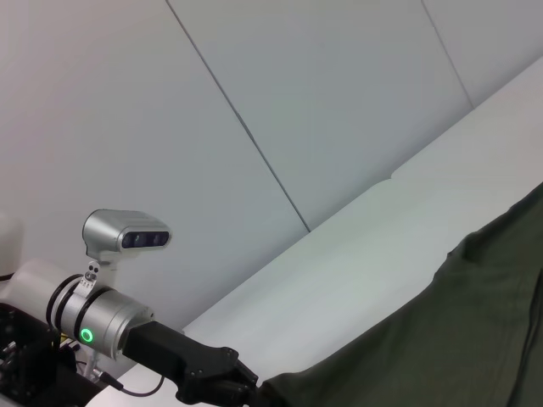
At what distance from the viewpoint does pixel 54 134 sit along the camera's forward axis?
2.460ft

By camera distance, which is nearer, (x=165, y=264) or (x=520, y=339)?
(x=520, y=339)

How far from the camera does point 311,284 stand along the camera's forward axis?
67.9cm

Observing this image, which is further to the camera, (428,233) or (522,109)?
(522,109)

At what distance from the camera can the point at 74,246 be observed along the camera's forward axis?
780 millimetres

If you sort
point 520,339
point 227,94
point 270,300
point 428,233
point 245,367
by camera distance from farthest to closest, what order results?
point 227,94 → point 270,300 → point 428,233 → point 245,367 → point 520,339

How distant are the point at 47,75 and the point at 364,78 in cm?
50.2

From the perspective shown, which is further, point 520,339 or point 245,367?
point 245,367

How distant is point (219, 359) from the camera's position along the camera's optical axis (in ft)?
1.514

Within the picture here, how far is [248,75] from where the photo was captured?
82.8 centimetres

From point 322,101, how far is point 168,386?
50.9 centimetres

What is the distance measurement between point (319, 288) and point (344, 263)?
52mm

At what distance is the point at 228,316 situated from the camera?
2.453 ft

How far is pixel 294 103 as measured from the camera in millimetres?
859

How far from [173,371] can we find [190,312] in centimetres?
38.9

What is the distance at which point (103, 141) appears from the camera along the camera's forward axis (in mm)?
772

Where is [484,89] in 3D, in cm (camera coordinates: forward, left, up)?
(96.7, -38.9, 21.8)

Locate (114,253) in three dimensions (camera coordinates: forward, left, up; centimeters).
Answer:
(49.2, 15.4, -4.5)

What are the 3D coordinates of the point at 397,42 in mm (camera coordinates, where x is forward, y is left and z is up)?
(899, -211, 284)

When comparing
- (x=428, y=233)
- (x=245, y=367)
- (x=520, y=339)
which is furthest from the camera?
(x=428, y=233)

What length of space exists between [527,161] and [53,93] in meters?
0.644

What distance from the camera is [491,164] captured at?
68.1 centimetres

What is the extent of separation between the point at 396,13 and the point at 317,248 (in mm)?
435
